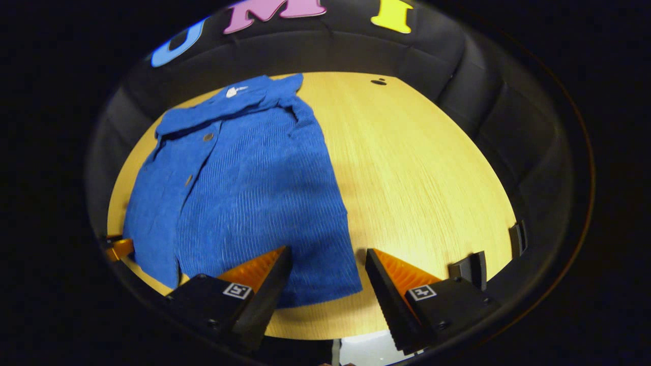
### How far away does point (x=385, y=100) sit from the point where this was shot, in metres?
0.338 metres

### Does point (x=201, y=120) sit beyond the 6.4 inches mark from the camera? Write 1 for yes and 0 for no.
1

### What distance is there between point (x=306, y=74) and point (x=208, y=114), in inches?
15.8 inches

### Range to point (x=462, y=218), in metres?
0.158 metres

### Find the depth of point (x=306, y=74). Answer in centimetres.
47.9 centimetres

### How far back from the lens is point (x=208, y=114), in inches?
11.4 inches

